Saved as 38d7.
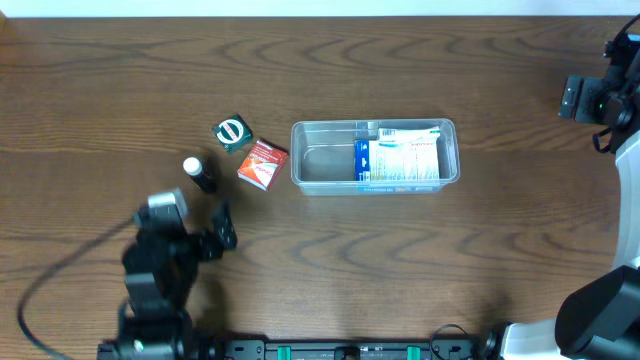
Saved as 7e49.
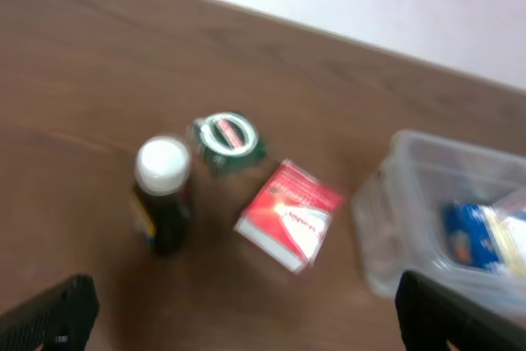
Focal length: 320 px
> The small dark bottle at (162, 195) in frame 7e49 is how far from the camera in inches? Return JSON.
{"value_in": 7.6}
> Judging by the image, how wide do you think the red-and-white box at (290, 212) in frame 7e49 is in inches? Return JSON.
{"value_in": 2.7}
